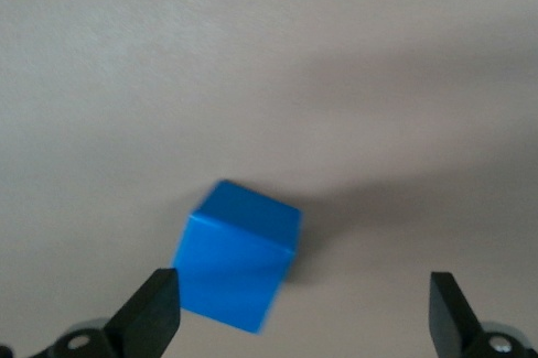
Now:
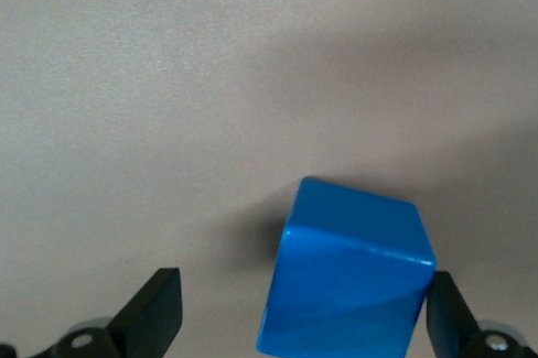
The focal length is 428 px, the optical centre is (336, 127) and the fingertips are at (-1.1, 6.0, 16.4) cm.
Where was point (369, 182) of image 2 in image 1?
[270, 188]
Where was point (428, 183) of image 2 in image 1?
[312, 194]
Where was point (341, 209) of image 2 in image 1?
[239, 206]
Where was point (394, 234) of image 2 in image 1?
[271, 228]
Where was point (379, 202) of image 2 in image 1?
[273, 204]
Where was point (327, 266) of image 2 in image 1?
[218, 245]
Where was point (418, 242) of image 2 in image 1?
[288, 237]
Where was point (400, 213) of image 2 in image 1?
[285, 214]
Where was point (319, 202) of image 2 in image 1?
[224, 199]
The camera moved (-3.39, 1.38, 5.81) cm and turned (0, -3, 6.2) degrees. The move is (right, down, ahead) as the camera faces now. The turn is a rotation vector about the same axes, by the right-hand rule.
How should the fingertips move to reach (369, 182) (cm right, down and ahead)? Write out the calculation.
Match in image 1: (270, 188)
Lens distortion: small
Without the rotation = (270, 188) rotated by (0, 3, -6.2) degrees = (300, 193)
Disparity in x = 300 - 369 = -69 px
Pixels from centre = 300 - 336 = -36 px
Depth = (focal length · move right - pixels from centre · move ahead) / disparity = (428 · (-3.39) - (-36) · 5.81) / (-69) = (-1450.92 - (-209.16)) / (-69) = -1241.76 / (-69) = 18.0 cm
Right of the camera = (x - centre x) · depth / focal length = (369 - 336) · 18.0 / 428 = 1.4 cm
Down from the camera = (y - centre y) · depth / focal length = (182 - 127) · 18.0 / 428 = 2.3 cm
From the fingertips = (right, down, depth) - fingertips = (1.4, 2.3, 18.0) - (-1.1, 6.0, 16.4) = (2.5, -3.7, 1.6) cm
Between the fingers? no
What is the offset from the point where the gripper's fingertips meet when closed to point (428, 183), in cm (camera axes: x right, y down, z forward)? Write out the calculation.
Match in image 1: (312, 194)
Lens distortion: small
Without the rotation = (312, 194) rotated by (0, 3, -6.2) degrees = (342, 195)
Disparity in x = 342 - 428 = -86 px
Pixels from centre = 342 - 336 = 6 px
Depth = (focal length · move right - pixels from centre · move ahead) / disparity = (428 · (-3.39) - 6 · 5.81) / (-86) = (-1450.92 - 34.86) / (-86) = -1485.78 / (-86) = 17.3 cm
Right of the camera = (x - centre x) · depth / focal length = (428 - 336) · 17.3 / 428 = 3.7 cm
Down from the camera = (y - centre y) · depth / focal length = (183 - 127) · 17.3 / 428 = 2.3 cm
From the fingertips = (right, down, depth) - fingertips = (3.7, 2.3, 17.3) - (-1.1, 6.0, 16.4) = (4.8, -3.7, 0.9) cm
Between the fingers? no
